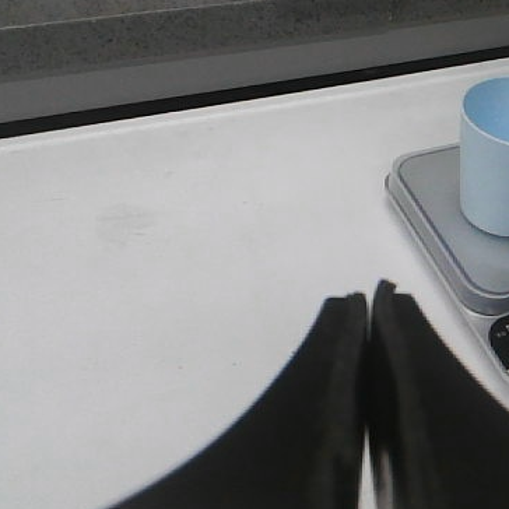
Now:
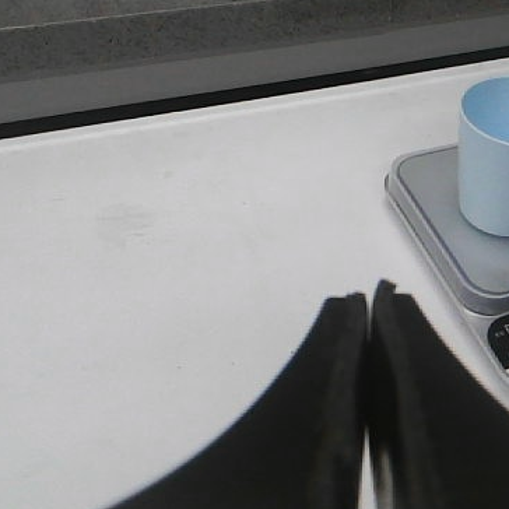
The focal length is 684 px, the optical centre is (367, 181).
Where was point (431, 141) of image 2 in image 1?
[432, 141]
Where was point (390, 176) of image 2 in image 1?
[391, 176]
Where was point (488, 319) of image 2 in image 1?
[490, 319]
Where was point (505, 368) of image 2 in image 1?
[507, 368]
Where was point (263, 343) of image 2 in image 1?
[264, 343]
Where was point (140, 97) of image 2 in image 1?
[140, 96]
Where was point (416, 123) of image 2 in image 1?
[416, 123]
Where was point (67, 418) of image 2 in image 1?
[68, 419]
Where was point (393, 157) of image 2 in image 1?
[394, 157]
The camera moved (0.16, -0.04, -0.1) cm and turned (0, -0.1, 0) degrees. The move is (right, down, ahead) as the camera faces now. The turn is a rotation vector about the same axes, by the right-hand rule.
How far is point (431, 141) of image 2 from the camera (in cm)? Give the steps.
In image 1: (432, 141)
Lens distortion: small
With the camera's turn undone = (432, 141) rotated by (0, 0.1, 0) degrees = (433, 141)
Parallax in x = 433 - 431 = 2 px, too small to triangulate
Estimated depth ≈ 58.5 cm
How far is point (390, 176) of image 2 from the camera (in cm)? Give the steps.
In image 1: (391, 176)
Lens distortion: small
With the camera's turn undone = (391, 176) rotated by (0, 0.1, 0) degrees = (392, 176)
Parallax in x = 392 - 390 = 2 px, too small to triangulate
Estimated depth ≈ 49.7 cm
